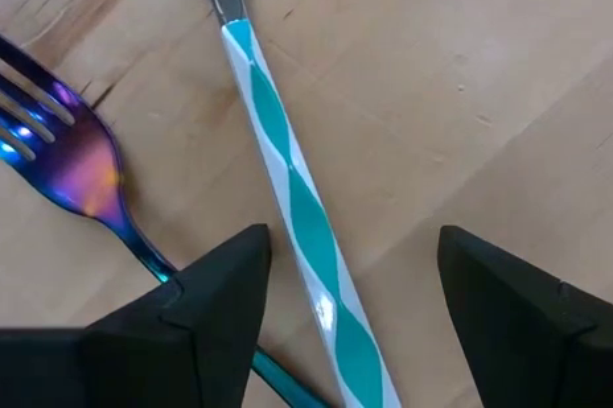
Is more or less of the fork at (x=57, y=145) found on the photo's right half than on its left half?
Less.

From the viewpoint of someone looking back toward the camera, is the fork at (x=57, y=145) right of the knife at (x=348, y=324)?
Yes.

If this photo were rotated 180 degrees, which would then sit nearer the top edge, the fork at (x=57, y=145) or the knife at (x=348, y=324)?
The knife.

